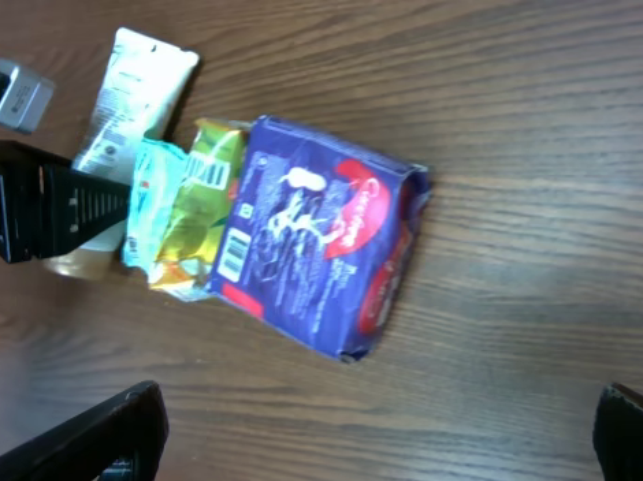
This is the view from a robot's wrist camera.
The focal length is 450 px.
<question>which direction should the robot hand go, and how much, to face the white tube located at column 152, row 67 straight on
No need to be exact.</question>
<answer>Left by 191 millimetres / up by 52 millimetres</answer>
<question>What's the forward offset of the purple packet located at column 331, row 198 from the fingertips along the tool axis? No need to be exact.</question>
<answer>177 millimetres</answer>
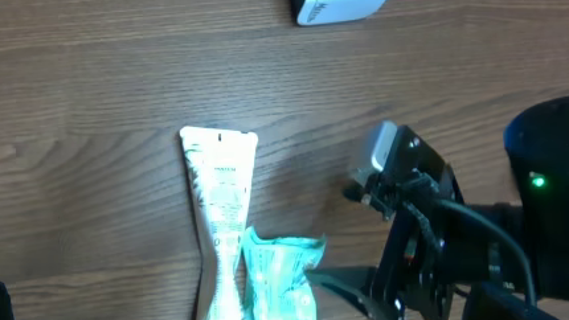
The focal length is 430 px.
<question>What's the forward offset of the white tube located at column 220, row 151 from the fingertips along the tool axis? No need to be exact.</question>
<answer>280 millimetres</answer>
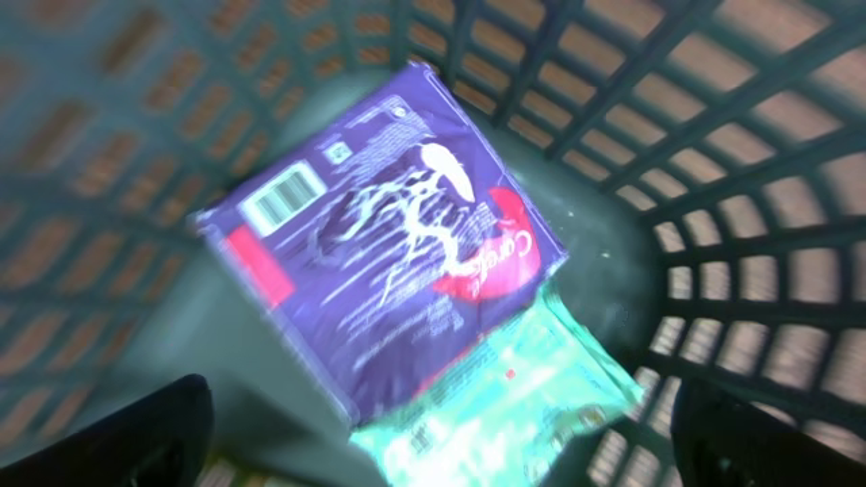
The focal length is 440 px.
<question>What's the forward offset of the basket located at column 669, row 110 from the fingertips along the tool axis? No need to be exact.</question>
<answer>107 millimetres</answer>
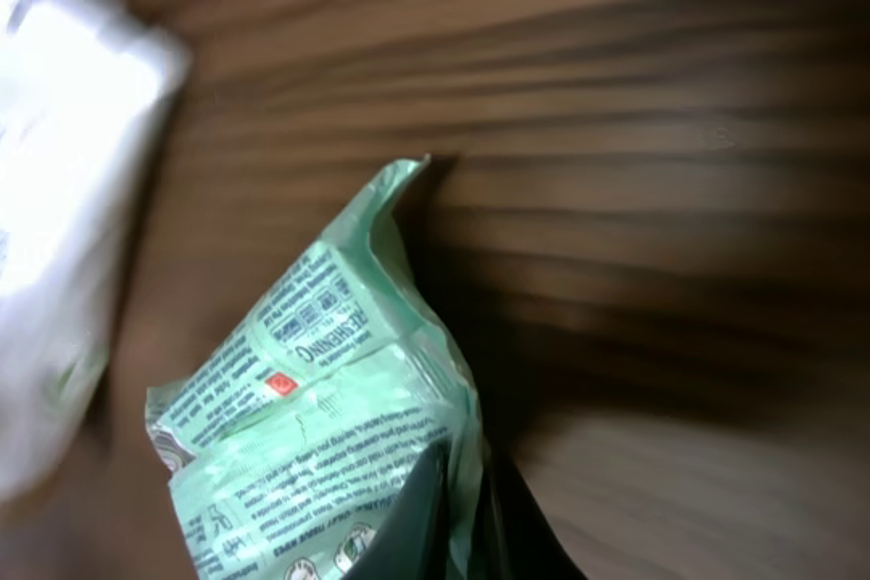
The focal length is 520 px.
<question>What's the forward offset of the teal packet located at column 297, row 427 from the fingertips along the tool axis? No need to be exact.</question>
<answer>11 millimetres</answer>
